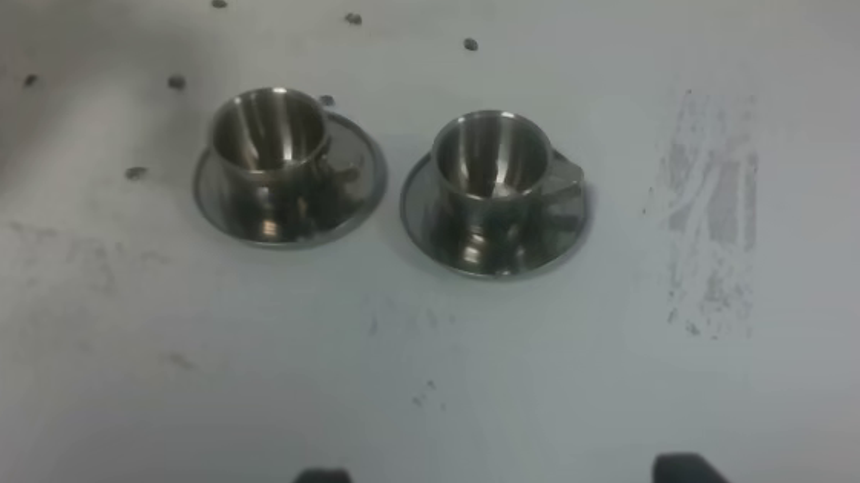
### depth from camera for the cup near (500, 170)
I need it in centimetres. Answer in a sentence.
The photo places the cup near (500, 170) at a depth of 45.4 centimetres.

### need width of the cup near (500, 170)
I need it in centimetres. Answer in a sentence.
The cup near (500, 170) is roughly 6.0 centimetres across.

